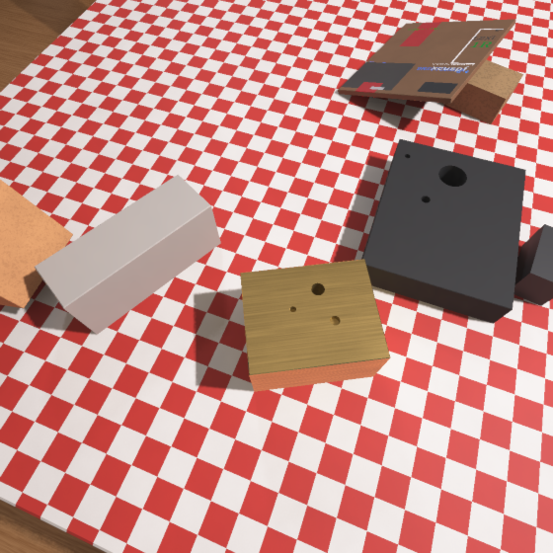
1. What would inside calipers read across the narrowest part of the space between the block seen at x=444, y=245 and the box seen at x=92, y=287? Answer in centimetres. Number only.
13.5
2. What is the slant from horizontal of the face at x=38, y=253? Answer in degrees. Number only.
64
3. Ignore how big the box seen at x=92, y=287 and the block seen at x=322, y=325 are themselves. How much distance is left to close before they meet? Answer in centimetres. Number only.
6.5
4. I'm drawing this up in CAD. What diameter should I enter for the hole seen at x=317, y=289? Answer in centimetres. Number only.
1.0
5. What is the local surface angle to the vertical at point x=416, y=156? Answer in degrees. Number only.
90
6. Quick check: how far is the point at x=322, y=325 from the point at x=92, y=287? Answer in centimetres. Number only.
17.6
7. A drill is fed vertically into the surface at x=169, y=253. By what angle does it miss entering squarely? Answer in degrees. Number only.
90
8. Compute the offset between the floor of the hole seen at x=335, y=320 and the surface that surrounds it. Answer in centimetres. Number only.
0.5
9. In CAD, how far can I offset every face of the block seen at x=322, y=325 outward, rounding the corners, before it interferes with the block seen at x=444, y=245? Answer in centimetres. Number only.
1.0
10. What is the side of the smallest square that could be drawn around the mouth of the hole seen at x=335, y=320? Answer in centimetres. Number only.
0.7
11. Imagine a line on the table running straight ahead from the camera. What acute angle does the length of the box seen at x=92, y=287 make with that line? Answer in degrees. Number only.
49
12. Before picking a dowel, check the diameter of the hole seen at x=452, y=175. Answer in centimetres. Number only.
2.7
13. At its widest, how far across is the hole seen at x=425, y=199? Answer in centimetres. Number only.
0.9
